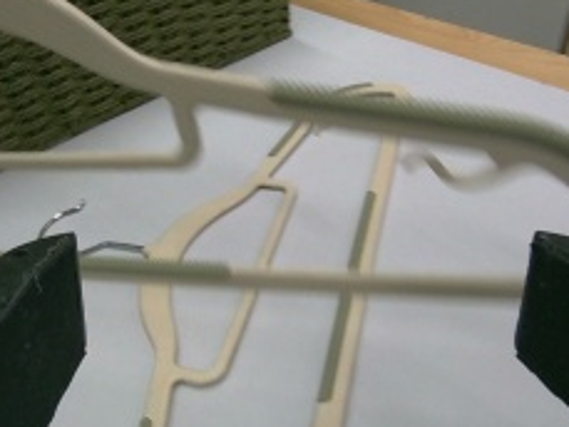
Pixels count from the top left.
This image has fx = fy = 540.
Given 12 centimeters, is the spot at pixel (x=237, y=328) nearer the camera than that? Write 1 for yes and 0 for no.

0

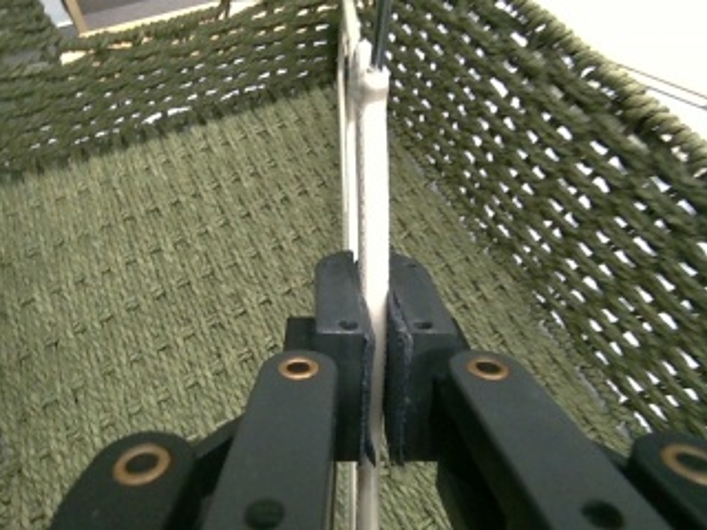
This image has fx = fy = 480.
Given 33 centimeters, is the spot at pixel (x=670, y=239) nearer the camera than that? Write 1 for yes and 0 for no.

1

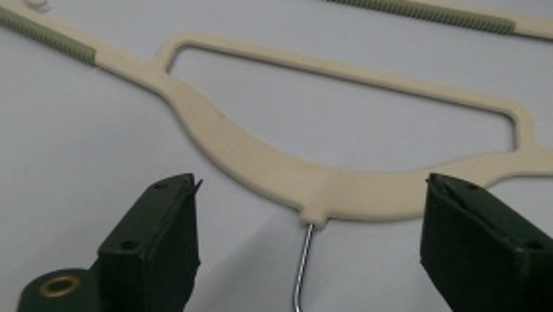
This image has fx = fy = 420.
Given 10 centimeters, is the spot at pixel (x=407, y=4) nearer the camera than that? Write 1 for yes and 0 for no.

0

